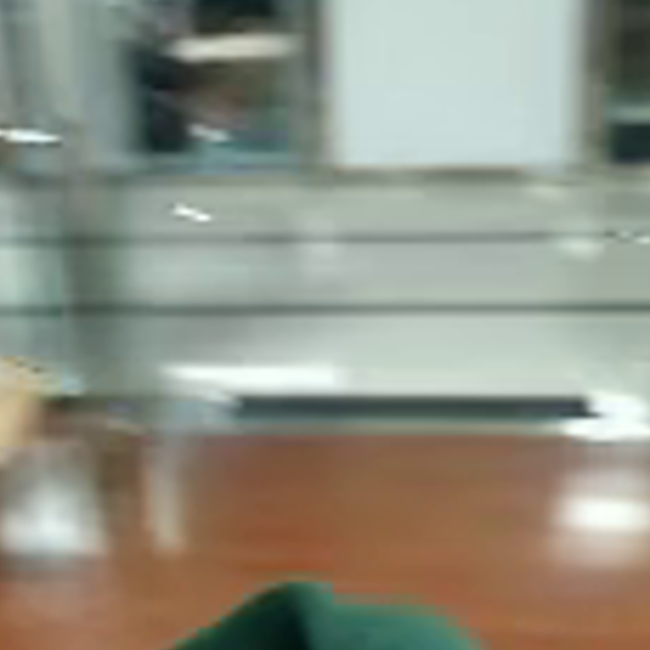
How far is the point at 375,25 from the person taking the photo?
4.484ft

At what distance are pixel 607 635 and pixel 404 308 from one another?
48.3cm

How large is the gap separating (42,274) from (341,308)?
0.344m

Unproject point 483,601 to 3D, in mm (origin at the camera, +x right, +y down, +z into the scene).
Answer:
(148, 259, 1196)

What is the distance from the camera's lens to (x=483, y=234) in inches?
56.94

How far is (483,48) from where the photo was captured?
136.5 centimetres

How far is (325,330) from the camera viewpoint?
59.30 inches

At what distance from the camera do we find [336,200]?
1448mm

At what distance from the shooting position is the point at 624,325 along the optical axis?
146.2 cm

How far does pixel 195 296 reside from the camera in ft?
4.918

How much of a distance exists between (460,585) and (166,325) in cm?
49.4

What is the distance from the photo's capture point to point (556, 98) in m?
1.379

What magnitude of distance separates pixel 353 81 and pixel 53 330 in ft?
1.494

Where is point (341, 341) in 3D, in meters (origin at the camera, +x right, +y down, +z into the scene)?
(0.020, 0.020, 1.509)

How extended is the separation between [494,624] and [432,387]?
410mm

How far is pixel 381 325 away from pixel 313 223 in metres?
0.142

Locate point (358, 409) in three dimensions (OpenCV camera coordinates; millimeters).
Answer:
(40, 101, 1536)

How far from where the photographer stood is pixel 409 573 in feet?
4.073
